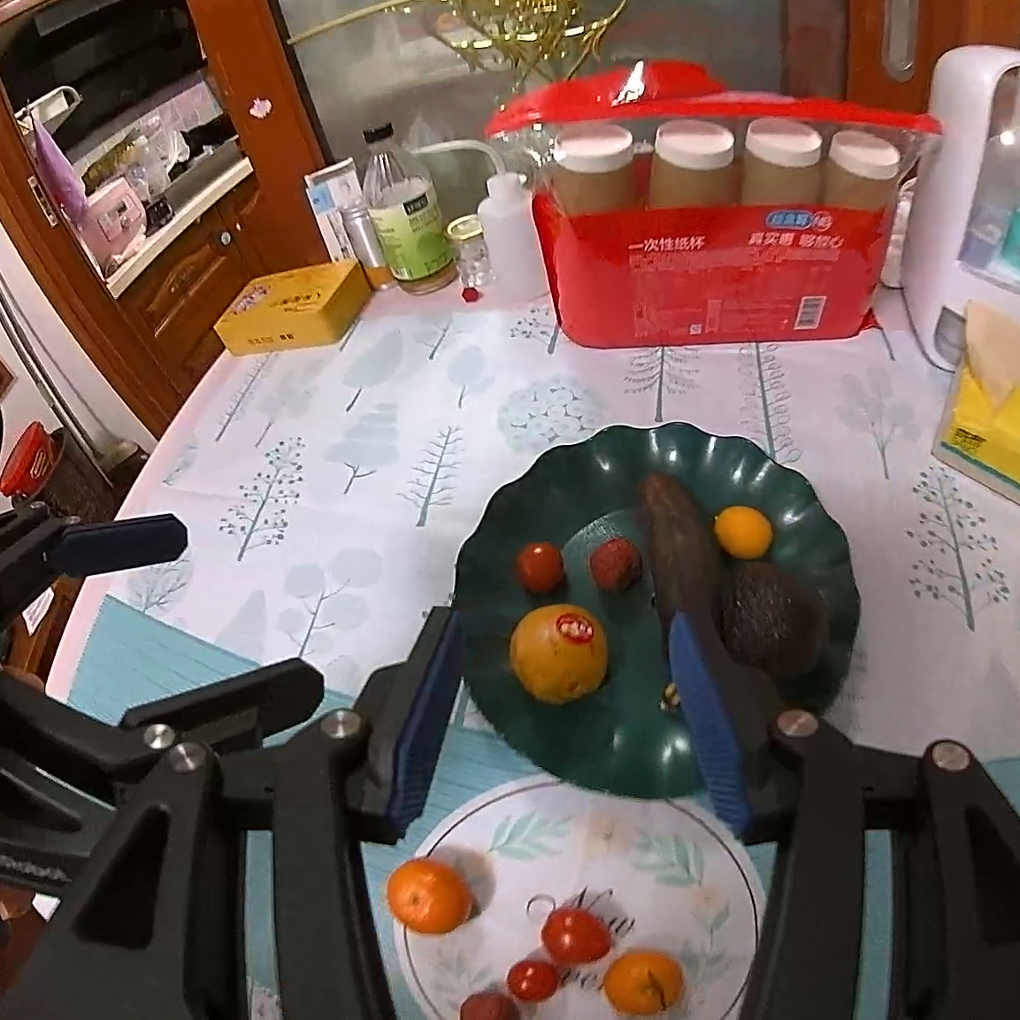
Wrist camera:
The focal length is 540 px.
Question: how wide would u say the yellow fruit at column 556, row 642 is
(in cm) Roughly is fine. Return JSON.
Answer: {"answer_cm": 5}

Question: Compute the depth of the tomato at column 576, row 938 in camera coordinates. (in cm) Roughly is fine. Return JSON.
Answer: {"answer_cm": 19}

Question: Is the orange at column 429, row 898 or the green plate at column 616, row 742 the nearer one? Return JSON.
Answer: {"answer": "orange"}

